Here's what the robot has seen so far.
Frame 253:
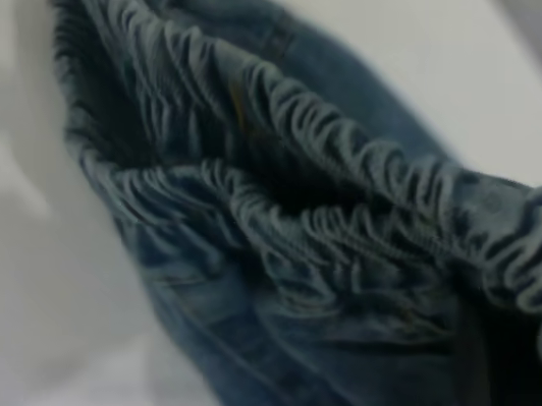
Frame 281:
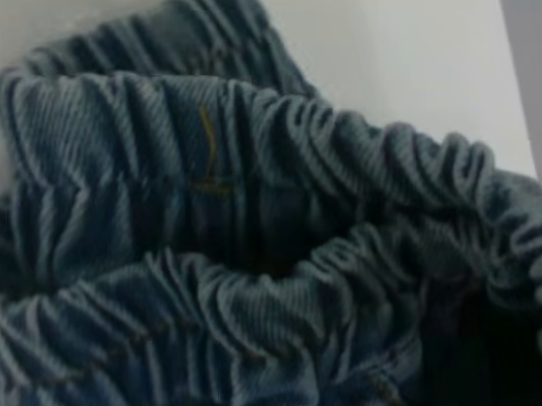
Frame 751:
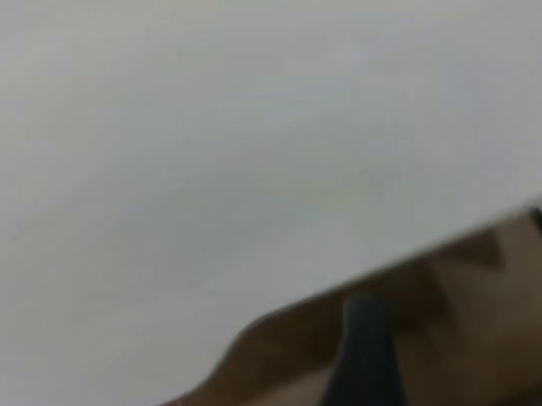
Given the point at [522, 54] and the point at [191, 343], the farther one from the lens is the point at [522, 54].
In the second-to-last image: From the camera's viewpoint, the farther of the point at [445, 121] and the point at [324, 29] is the point at [445, 121].
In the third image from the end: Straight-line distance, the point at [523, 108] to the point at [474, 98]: 46 millimetres.
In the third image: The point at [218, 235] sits 412 millimetres from the camera.
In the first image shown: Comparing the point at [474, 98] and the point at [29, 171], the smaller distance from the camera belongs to the point at [29, 171].
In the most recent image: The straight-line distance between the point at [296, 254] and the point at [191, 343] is 87 millimetres.
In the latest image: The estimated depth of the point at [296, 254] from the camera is 409 millimetres.
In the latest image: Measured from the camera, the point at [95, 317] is 389 millimetres away.
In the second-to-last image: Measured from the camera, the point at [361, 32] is 254 millimetres away.
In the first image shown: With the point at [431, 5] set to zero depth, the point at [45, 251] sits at -150 millimetres.
